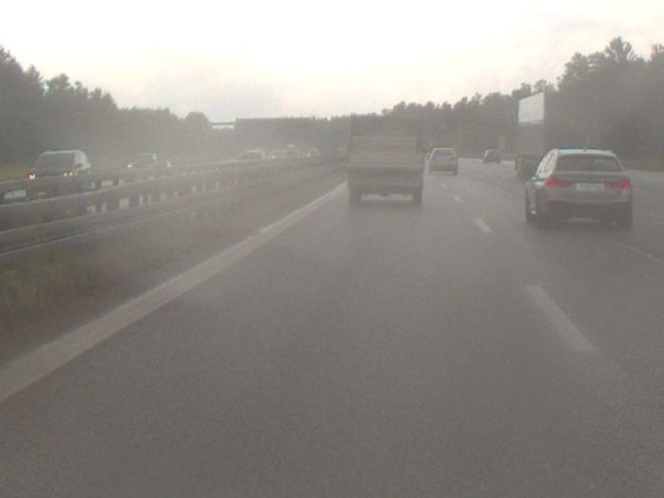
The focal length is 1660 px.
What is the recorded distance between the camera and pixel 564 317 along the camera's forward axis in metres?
14.9

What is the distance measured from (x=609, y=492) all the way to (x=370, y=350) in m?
5.00

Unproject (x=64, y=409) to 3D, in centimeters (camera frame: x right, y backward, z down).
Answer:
(-153, -972, 87)

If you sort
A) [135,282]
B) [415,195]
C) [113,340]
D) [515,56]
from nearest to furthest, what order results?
[113,340]
[135,282]
[415,195]
[515,56]

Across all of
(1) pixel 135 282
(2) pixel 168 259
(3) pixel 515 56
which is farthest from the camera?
(3) pixel 515 56

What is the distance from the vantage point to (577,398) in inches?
397

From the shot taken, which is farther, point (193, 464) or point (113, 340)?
point (113, 340)

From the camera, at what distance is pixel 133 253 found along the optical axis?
2082 cm

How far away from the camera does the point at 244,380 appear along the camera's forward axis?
11.0 m

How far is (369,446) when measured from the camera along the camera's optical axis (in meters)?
8.64

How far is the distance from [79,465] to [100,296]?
894 cm

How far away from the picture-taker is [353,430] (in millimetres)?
8938

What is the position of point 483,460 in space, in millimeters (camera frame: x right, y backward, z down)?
(743, -8128, 981)

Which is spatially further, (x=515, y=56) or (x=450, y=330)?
(x=515, y=56)

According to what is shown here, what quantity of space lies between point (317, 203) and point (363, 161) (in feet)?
5.50

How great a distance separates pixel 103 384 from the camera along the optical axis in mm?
10789

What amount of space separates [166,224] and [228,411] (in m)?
17.5

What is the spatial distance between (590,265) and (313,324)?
1626cm

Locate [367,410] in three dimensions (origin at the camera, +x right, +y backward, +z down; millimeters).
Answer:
(210, -9677, 884)

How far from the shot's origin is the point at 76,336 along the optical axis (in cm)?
1325

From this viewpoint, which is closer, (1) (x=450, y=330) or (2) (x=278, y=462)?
(2) (x=278, y=462)

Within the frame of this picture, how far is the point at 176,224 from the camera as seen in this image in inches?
1066

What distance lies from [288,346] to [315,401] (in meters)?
2.78
